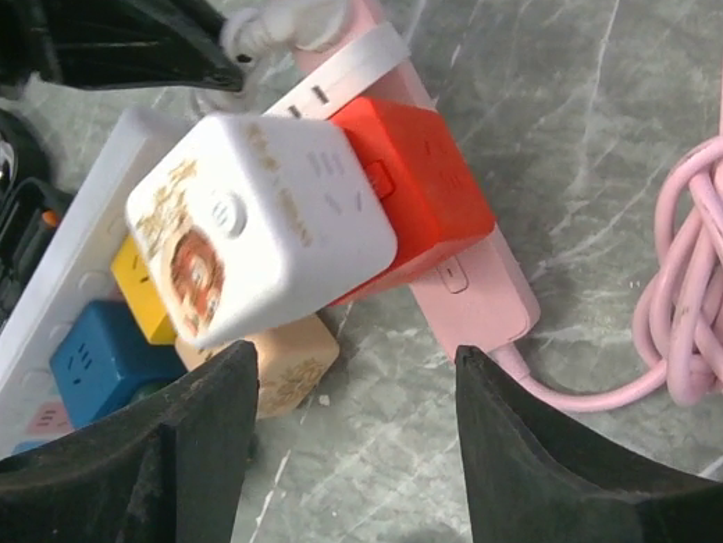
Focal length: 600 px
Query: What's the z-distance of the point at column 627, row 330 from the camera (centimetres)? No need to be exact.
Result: 25 centimetres
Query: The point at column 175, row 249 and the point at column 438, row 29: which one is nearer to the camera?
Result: the point at column 175, row 249
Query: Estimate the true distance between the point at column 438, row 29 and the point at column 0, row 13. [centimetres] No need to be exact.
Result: 21 centimetres
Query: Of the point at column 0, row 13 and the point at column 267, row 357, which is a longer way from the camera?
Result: the point at column 267, row 357
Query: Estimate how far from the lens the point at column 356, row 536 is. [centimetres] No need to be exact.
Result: 31 centimetres
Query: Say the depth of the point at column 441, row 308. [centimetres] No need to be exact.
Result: 28 centimetres
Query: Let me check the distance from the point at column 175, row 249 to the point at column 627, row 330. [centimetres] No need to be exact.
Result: 19 centimetres
